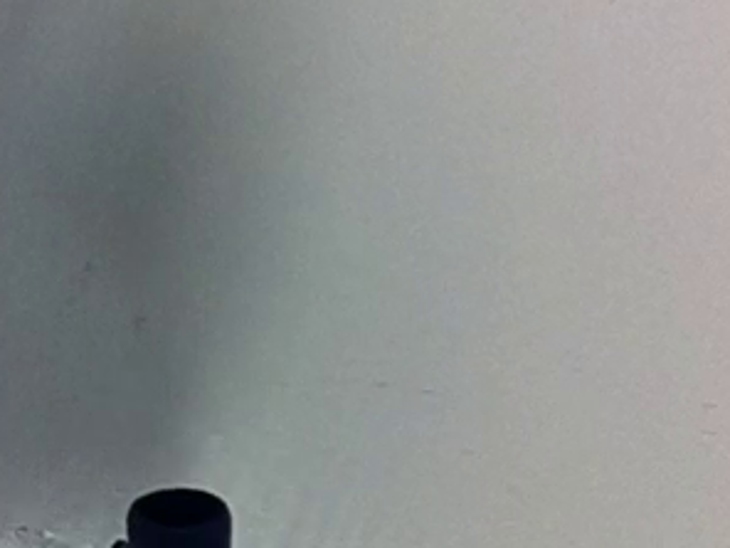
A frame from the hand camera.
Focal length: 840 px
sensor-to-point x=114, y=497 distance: 11.7 centimeters
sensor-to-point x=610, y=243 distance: 14.8 centimeters
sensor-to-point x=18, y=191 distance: 10.5 centimeters
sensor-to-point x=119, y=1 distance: 10.7 centimeters
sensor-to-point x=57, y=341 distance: 11.0 centimeters
